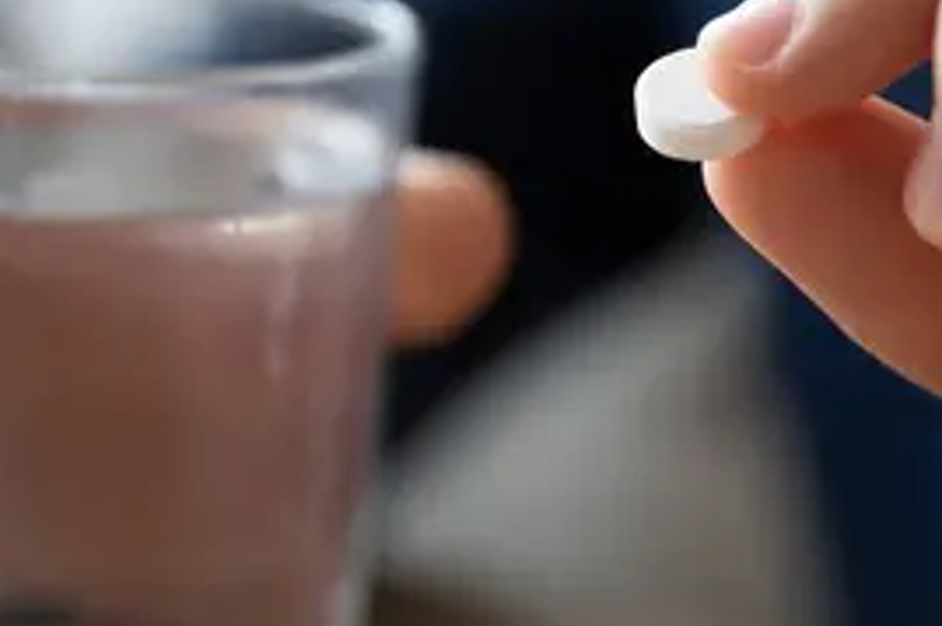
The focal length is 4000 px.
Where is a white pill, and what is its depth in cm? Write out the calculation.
Pixel: (688, 113)
Opposite edges: (642, 75), (744, 152)
Span in the image = √((744 − 642)² + (152 − 75)²) = 128 px
Real span ≈ 1.0 cm
Depth = focal length × real span / span in the image = 4000 × 1.0 / 128 = 31.2 cm
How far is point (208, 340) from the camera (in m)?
0.419
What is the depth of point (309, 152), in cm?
42.1
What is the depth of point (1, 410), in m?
0.417
